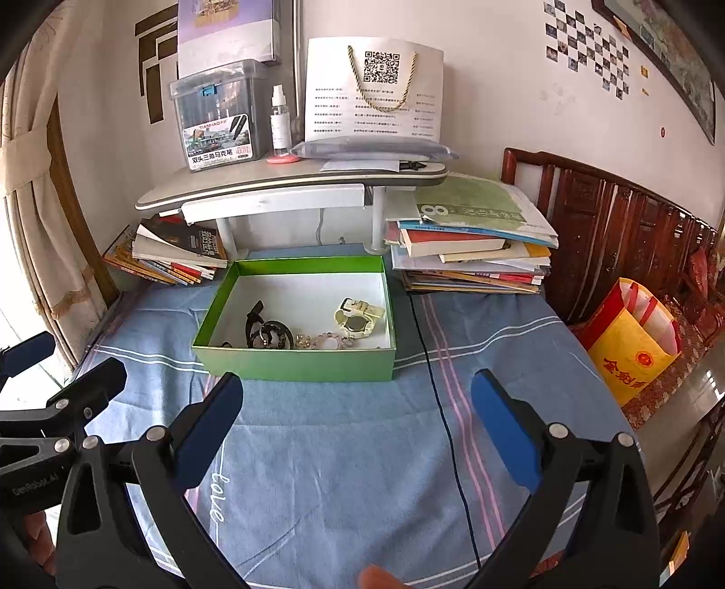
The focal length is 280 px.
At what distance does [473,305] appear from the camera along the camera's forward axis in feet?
1.557

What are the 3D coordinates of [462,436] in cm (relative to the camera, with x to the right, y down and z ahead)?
(13.2, 18.1, 30.5)

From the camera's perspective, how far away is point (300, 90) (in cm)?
43.0

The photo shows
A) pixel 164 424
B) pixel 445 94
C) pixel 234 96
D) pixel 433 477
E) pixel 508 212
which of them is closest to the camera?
pixel 433 477

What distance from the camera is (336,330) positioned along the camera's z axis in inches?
17.71

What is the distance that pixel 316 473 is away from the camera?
0.912ft

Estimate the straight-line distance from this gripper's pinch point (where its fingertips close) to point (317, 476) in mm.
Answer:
235

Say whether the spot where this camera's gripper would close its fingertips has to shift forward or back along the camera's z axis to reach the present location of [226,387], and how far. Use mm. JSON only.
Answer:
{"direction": "back", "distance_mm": 34}

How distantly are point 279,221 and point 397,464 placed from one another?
575 millimetres

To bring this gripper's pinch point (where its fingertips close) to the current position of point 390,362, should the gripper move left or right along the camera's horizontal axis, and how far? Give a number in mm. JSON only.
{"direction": "right", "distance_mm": 40}

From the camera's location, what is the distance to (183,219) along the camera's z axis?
0.587 meters

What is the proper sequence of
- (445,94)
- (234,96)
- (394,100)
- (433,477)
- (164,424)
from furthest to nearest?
(445,94)
(394,100)
(234,96)
(164,424)
(433,477)

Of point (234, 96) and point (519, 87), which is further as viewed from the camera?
point (519, 87)

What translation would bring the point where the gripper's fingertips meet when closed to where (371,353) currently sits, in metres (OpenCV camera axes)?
(0.014, 0.035, 0.206)

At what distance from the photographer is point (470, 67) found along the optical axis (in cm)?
42.5

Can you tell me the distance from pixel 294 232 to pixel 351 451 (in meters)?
0.528

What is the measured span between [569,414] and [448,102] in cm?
63.9

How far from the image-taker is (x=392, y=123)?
1.364 feet

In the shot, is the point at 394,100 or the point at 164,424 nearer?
the point at 164,424

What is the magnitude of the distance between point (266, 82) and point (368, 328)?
17.42 inches

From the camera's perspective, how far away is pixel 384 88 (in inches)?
14.43

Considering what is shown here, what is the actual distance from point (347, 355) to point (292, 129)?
1.242 feet

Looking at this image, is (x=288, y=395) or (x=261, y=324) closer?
(x=288, y=395)

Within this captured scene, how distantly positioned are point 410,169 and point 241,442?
0.418 metres

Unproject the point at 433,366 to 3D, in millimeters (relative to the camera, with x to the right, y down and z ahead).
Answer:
(110, 107, 394)

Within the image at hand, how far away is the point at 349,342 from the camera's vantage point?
430mm

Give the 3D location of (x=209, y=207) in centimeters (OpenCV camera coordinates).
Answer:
(-19.3, -11.3, 31.1)
